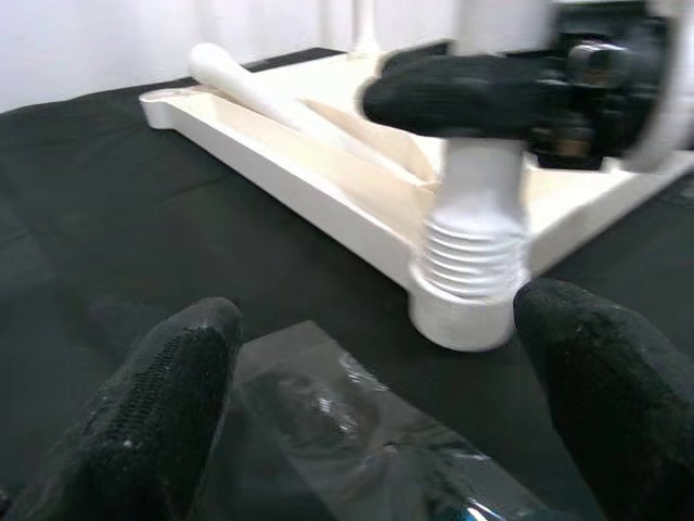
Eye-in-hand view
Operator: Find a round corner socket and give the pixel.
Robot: (x=465, y=317)
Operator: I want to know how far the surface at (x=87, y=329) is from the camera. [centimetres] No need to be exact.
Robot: 25 centimetres.
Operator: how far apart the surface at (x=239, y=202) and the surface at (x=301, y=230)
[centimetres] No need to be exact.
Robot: 7 centimetres.
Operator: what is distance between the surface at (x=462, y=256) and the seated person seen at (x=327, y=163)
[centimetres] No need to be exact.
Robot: No seated person visible.
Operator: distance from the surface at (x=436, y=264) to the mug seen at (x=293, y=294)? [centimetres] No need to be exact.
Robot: No mug visible.
